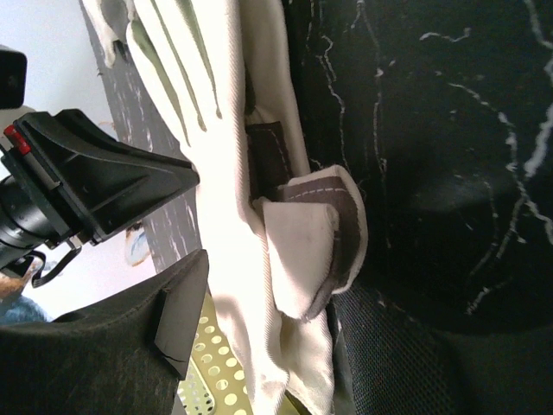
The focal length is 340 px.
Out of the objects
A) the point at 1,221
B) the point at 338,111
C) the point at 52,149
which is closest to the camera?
the point at 338,111

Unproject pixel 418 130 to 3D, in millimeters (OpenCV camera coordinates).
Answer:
(42, -24, 101)

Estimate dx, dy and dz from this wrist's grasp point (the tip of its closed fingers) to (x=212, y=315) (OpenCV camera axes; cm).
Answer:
(-5.9, 8.0, 17.5)

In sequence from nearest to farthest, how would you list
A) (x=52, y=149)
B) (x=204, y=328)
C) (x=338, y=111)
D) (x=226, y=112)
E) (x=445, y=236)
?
1. (x=445, y=236)
2. (x=338, y=111)
3. (x=226, y=112)
4. (x=52, y=149)
5. (x=204, y=328)

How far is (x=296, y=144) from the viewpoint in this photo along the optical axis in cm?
14.5

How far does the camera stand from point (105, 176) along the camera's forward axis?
0.758 feet

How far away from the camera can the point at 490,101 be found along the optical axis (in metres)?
0.08

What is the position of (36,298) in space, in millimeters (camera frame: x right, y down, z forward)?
(-451, 164, 628)

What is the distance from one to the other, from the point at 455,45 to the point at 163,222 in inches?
17.24

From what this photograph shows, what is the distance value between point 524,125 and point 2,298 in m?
0.78

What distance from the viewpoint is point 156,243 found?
1.871 ft

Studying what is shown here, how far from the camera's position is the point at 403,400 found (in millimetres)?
72

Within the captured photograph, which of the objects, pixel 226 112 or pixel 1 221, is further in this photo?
pixel 1 221

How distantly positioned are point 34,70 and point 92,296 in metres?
0.43

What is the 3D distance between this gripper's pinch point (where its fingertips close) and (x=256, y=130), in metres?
0.06

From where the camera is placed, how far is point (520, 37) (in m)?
0.07

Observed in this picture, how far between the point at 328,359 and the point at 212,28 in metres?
0.17

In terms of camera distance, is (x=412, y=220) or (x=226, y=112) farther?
(x=226, y=112)

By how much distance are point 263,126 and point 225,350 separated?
21.4 centimetres

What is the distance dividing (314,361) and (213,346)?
0.14 m

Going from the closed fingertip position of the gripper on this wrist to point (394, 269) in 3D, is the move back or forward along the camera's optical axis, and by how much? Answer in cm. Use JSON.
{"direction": "back", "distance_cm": 2.4}

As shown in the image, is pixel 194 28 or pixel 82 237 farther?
pixel 82 237

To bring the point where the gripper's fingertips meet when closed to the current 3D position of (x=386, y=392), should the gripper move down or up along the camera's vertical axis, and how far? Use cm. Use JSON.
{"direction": "down", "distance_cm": 2.4}

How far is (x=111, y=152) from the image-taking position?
0.23m

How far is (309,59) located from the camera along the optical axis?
0.13m

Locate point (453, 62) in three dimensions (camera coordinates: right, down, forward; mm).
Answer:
(46, -38, 87)

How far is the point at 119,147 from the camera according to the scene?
0.27 m
